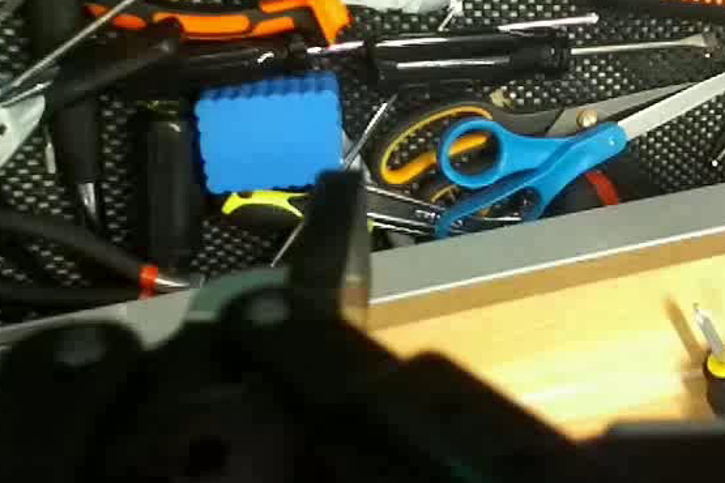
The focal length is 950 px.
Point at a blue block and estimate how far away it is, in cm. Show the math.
Pixel: (268, 123)
Endpoints: (200, 142), (339, 126)
Apparent span = sqrt((339 - 200)^2 + (142 - 126)^2) = 140 px
Actual span: about 6.6 cm
Distance from the camera = focal length * actual span / apparent span = 950 * 6.6 / 140 = 44.8 cm
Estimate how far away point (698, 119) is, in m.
0.580
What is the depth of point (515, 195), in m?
0.550
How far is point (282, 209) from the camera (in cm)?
49.4
